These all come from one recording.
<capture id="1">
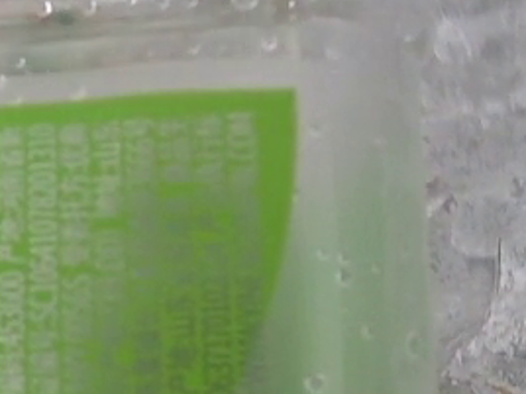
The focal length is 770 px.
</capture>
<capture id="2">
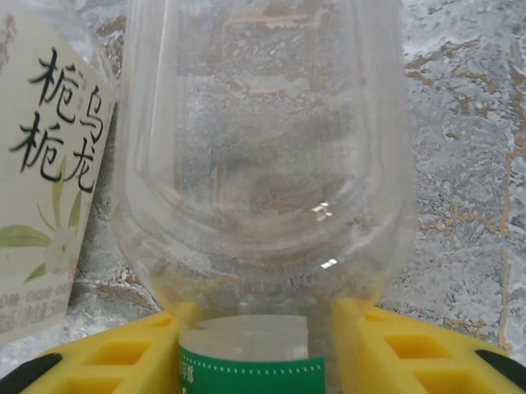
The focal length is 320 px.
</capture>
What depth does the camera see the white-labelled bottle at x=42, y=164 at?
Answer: about 84 millimeters
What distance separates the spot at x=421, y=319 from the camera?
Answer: about 98 millimeters
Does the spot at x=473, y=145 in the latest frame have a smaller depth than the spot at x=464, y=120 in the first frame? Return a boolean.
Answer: true
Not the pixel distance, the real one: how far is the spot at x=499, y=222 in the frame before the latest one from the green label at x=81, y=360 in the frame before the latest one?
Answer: about 181 millimeters
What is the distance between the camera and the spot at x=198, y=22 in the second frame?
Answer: about 125 millimeters
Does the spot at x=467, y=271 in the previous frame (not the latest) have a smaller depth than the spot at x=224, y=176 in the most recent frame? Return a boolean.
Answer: false
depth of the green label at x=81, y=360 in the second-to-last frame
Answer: about 49 millimeters
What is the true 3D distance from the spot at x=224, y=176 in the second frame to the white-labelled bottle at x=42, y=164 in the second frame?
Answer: about 53 millimeters
